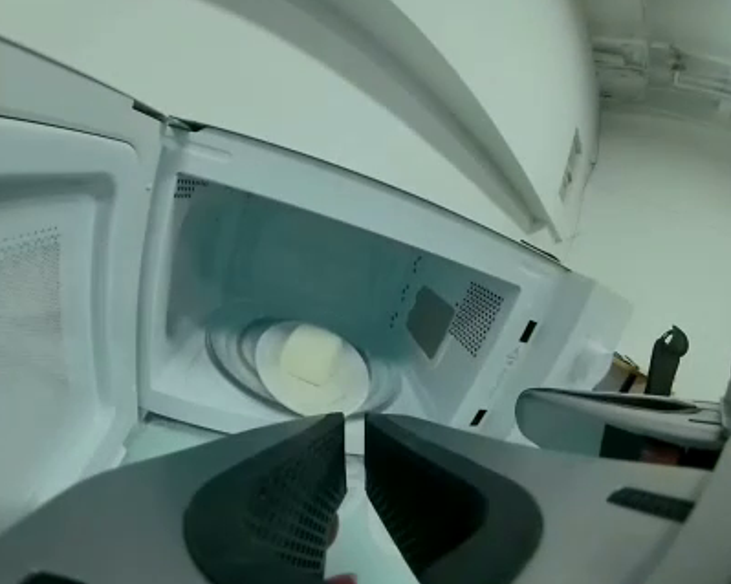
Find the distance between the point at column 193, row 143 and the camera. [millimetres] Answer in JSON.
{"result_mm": 138}
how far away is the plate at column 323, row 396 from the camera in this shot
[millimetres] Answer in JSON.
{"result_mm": 263}
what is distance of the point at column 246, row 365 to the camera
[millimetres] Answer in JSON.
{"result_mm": 271}
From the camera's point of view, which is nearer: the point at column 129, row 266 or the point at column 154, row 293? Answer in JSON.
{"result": "point at column 129, row 266"}
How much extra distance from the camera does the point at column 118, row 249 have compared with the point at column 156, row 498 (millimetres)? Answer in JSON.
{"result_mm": 77}
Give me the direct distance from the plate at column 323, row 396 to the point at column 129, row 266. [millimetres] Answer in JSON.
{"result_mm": 201}
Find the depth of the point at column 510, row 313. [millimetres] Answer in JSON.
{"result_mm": 229}
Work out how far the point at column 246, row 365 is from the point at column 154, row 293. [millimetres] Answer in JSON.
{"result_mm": 131}
